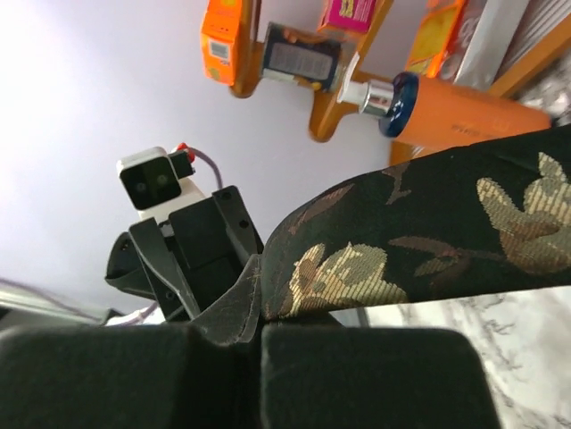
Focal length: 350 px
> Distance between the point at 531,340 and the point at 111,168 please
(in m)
The real-world distance between the point at 531,340 and the point at 111,168 is approximately 0.717 m.
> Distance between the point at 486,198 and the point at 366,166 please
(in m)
The real-world distance between the point at 486,198 and the point at 366,166 is approximately 0.630 m.
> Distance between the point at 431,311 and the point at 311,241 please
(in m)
The real-world distance between the point at 431,311 and the point at 311,241 is approximately 0.379 m.
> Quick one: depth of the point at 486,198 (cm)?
From the viewpoint of this photo, the point at 486,198 is 7.5 cm away.
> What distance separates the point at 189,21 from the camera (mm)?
The estimated depth of the point at 189,21 from the camera is 582 mm.
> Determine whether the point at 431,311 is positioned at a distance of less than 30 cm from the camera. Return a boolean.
false
